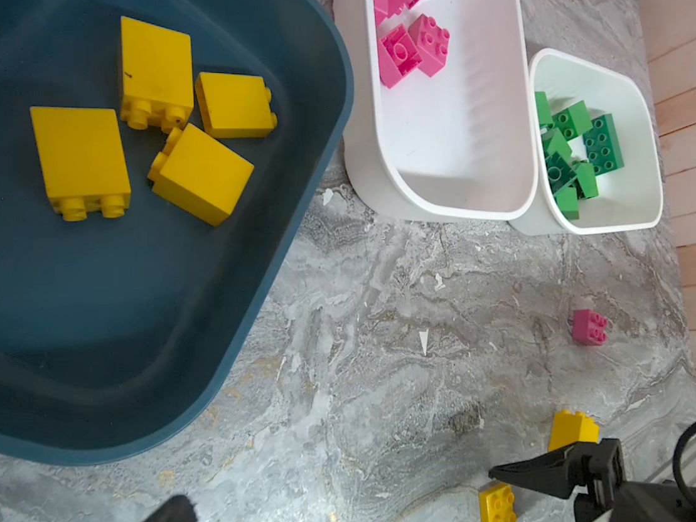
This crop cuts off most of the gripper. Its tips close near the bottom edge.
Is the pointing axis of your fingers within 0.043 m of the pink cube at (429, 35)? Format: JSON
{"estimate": false}
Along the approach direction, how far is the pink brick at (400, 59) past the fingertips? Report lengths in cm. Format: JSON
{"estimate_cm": 30.5}
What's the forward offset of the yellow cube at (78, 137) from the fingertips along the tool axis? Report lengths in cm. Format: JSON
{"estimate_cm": 14.1}
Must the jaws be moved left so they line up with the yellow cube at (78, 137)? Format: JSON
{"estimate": true}
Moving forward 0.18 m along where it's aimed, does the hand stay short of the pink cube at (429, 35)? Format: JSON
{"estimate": true}
